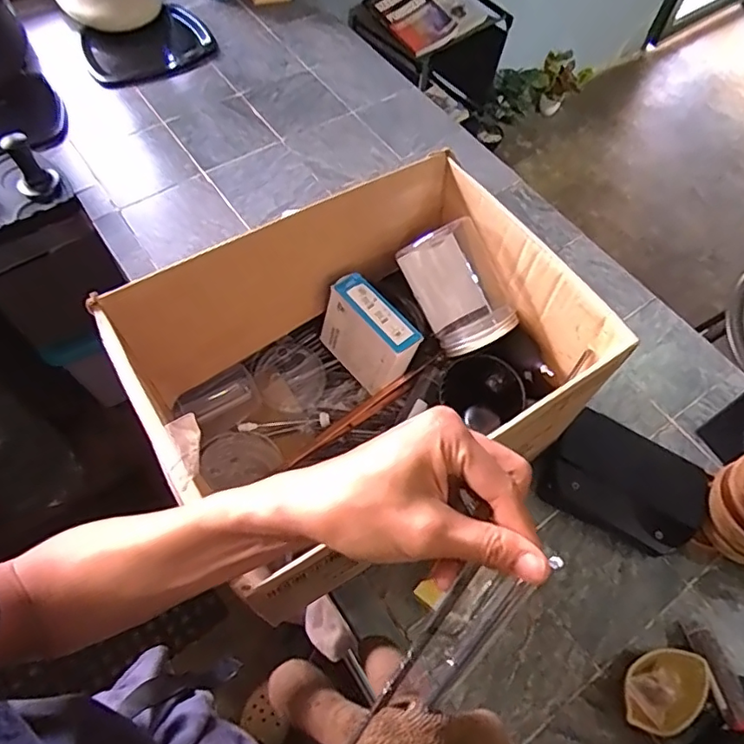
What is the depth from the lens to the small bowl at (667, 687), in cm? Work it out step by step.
Edge pixels: (666, 648), (666, 738)
True span across the line of sight ≈ 9.0 cm
Apparent span = 738 − 648 = 90 px
Focal length ≈ 560 px
Distance from the camera = focal length × true span / apparent span = 560 × 9.0 / 90 = 56.0 cm
